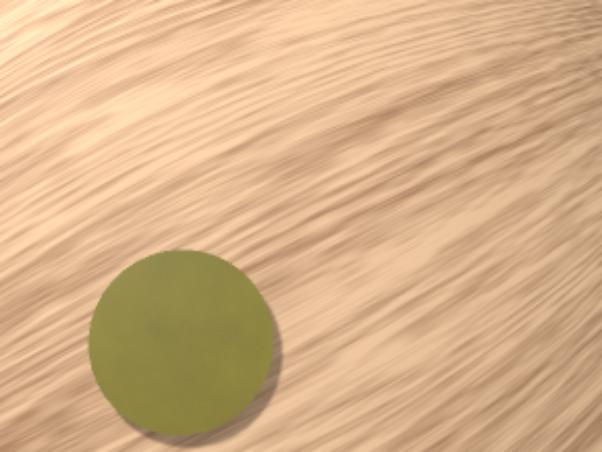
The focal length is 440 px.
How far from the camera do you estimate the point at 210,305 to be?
0.708ft

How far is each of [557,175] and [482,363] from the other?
5.85 inches

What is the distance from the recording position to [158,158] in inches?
9.76

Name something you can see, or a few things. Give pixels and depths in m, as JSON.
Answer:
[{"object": "coaster", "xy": [181, 343], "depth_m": 0.207}]

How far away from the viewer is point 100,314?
0.207 m

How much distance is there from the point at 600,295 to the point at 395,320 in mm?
157

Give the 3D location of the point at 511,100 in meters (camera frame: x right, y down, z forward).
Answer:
(0.157, -0.097, 0.299)

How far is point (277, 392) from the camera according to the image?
0.682ft

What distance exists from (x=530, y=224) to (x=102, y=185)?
0.860 ft

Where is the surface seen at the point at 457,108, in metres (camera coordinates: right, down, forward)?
(0.108, -0.082, 0.287)

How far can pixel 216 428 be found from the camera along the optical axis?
7.78 inches

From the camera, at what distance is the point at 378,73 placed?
0.950 ft

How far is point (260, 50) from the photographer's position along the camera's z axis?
0.286m

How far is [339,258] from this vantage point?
0.779 feet
